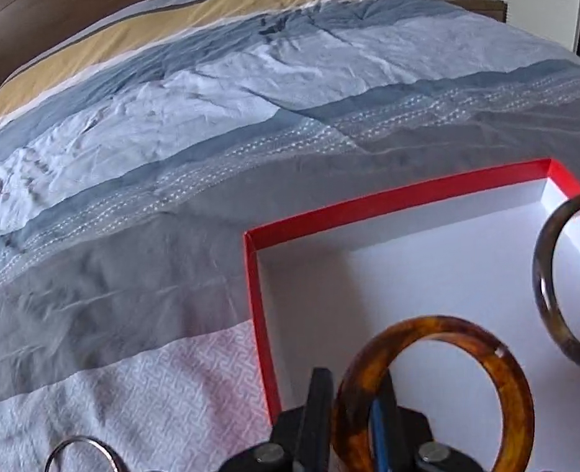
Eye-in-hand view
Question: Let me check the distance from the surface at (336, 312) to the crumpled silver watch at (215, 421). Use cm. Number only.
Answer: Not visible

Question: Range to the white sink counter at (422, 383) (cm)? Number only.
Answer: White sink counter not visible

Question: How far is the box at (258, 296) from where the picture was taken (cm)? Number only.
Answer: 19.8

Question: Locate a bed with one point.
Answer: (171, 140)

